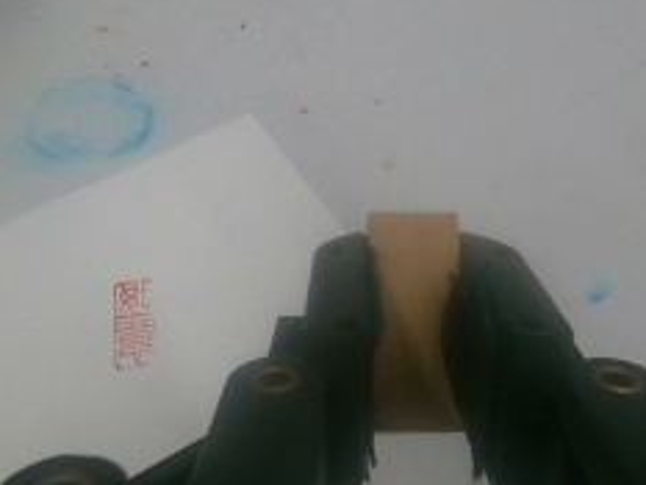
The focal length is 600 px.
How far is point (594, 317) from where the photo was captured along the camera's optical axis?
21.3 cm

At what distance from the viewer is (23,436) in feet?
0.60

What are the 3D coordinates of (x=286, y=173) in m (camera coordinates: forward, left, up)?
(0.240, 0.014, 0.027)

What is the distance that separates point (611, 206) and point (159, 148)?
0.602 feet

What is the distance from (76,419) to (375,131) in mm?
155

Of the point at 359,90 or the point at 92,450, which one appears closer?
the point at 92,450

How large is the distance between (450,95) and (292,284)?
4.60 inches

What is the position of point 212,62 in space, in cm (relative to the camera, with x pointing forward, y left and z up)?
(26.9, 4.8, 7.8)

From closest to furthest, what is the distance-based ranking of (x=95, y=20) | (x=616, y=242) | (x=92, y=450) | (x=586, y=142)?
(x=92, y=450) → (x=616, y=242) → (x=586, y=142) → (x=95, y=20)

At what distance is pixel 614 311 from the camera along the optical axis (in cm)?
21.5

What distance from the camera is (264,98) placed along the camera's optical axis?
26.0 centimetres

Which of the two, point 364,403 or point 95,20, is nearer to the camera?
point 364,403

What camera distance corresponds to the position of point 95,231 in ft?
0.73

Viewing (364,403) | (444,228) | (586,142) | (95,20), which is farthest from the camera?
(95,20)

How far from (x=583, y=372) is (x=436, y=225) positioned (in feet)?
0.14

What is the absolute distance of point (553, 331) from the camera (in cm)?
7.8

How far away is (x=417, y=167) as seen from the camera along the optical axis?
245mm

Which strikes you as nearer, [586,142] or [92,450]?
[92,450]

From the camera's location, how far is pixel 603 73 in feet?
0.92

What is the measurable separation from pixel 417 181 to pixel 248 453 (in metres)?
0.19

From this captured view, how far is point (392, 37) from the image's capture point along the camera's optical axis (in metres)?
0.28

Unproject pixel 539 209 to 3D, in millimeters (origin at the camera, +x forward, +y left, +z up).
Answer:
(237, -87, 13)

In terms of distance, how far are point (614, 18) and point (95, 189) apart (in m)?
0.26
